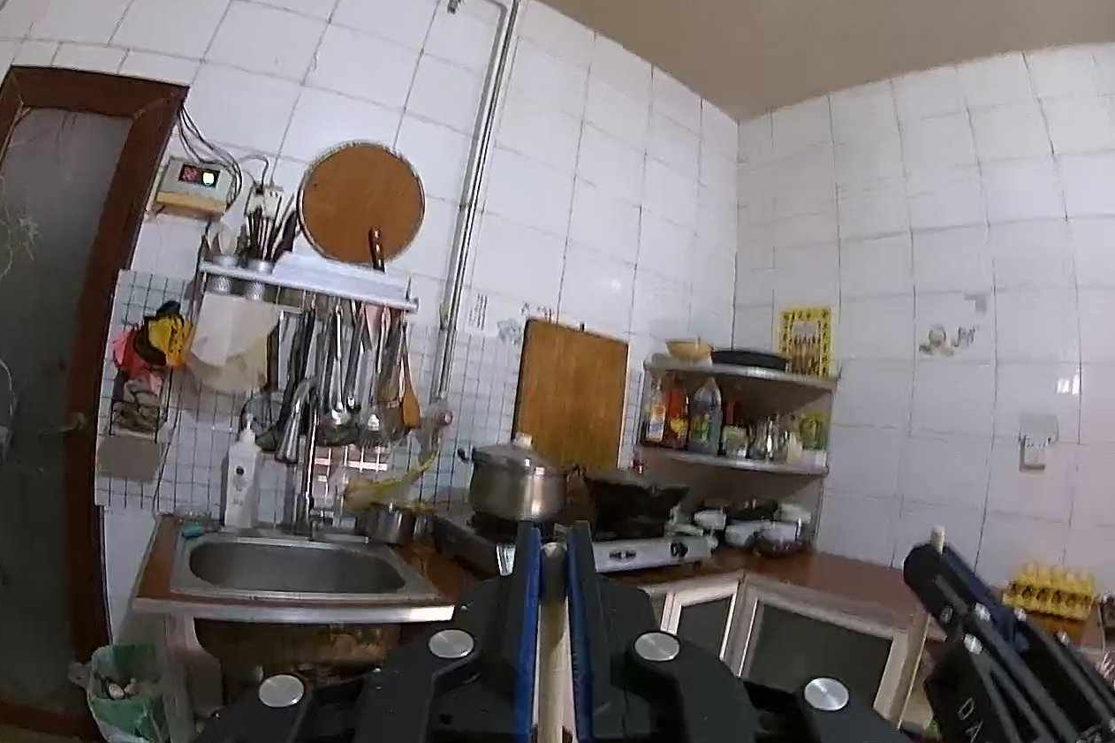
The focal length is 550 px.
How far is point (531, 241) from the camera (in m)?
1.73
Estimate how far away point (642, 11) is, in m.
1.68
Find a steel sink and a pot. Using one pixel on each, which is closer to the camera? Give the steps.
Steel sink: at (286, 572), depth ≈ 97.1 cm
Pot: at (516, 488), depth ≈ 127.2 cm
Compare the depths: 97.1 < 127.2
Closer to the camera: steel sink
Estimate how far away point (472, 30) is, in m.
1.55
